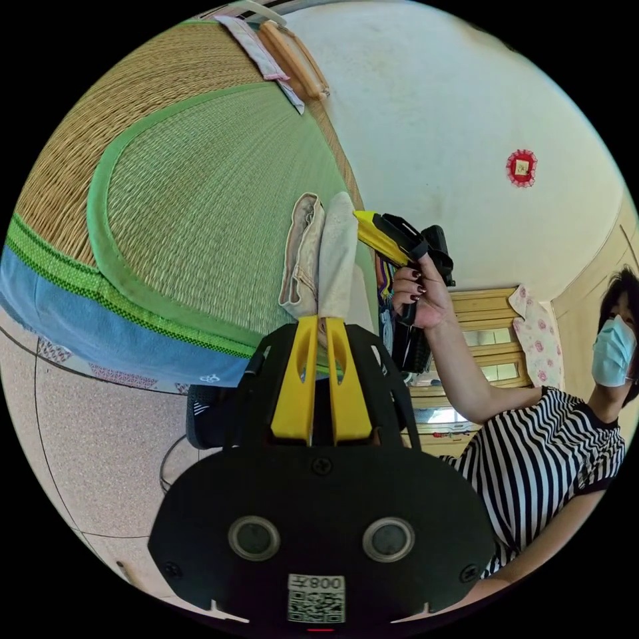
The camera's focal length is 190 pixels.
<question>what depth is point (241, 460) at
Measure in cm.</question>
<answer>4.8 centimeters.</answer>
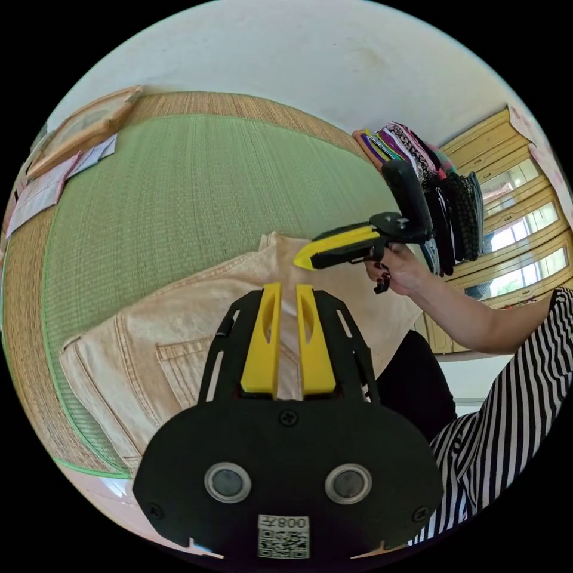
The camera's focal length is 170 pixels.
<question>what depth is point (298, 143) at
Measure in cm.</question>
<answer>43.4 centimeters.</answer>
